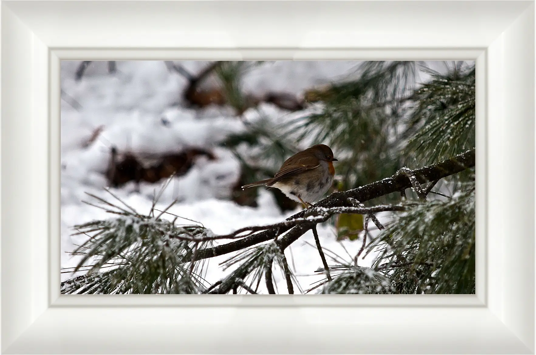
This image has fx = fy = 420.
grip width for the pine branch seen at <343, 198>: 1.6 cm
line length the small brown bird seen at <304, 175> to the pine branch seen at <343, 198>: 8.6 cm
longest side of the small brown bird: 13.9 cm
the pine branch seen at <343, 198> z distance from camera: 53.5 cm
